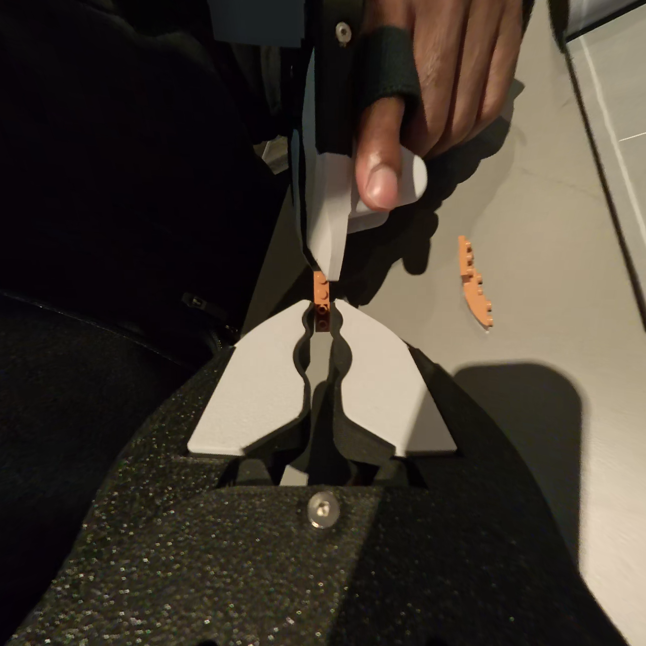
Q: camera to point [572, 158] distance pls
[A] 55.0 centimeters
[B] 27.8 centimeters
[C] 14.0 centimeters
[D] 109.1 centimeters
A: C
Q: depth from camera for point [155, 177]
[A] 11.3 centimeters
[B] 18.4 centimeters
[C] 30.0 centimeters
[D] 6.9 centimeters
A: B
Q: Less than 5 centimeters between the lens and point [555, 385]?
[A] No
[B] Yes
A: A
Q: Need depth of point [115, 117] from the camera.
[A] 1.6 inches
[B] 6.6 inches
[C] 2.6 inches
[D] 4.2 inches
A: B
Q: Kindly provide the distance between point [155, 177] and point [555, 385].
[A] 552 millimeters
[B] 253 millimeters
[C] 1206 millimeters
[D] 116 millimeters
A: B
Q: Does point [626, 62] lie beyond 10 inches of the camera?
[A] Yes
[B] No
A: B
